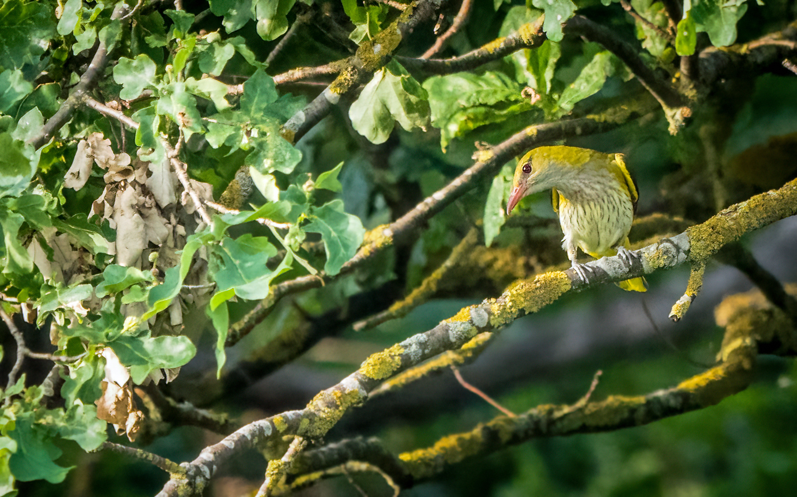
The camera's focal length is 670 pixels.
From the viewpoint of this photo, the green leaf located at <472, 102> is 49.4 cm away.
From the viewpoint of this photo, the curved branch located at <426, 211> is 50.7 cm away.
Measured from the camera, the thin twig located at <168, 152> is 40.8 cm away.
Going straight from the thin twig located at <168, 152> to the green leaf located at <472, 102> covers 21.8 cm.
